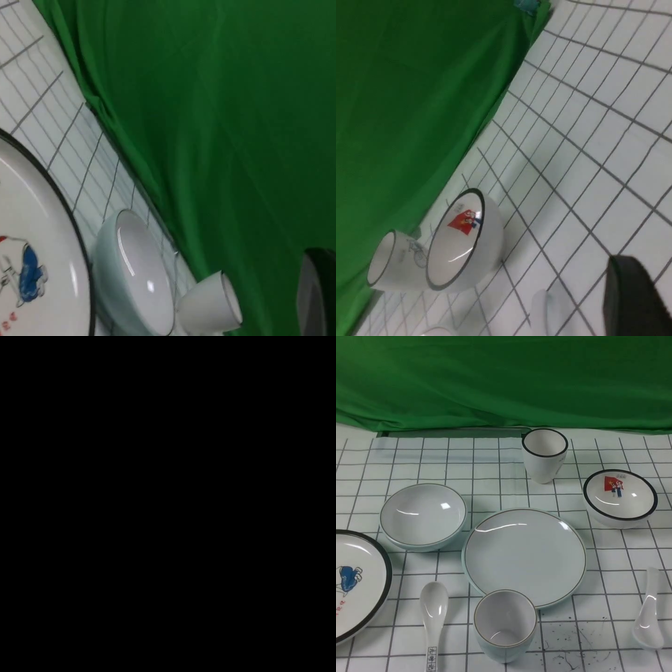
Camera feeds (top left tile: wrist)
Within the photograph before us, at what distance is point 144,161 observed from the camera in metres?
0.652

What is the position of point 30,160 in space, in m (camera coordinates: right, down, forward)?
(-0.107, -0.006, 0.330)

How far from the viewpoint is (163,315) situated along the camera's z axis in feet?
1.375

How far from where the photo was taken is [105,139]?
59.3 centimetres

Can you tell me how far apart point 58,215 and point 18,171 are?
0.157ft

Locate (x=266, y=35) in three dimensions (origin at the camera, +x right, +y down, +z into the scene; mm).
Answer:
(140, -188, 599)

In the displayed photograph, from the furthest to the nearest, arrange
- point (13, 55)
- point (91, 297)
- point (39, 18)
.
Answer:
point (39, 18)
point (13, 55)
point (91, 297)

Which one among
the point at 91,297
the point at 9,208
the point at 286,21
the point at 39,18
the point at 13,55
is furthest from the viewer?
the point at 286,21

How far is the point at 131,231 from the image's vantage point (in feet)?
1.449

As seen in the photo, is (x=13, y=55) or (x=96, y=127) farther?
(x=96, y=127)

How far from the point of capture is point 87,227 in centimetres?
42.8

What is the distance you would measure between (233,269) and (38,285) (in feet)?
1.705

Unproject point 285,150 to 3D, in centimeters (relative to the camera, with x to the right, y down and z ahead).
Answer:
(18.9, -2.9, 67.4)

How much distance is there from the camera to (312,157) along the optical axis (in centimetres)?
68.1

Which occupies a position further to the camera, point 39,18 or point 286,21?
point 286,21

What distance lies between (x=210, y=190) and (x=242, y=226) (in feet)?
0.301

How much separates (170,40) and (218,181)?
23.6 centimetres

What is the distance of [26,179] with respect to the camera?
33.1 centimetres

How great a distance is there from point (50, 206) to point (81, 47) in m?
0.316

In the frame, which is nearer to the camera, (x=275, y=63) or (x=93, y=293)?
(x=93, y=293)

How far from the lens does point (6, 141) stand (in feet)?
1.020

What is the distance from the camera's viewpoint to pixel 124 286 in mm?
346

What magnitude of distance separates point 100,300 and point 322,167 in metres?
0.454
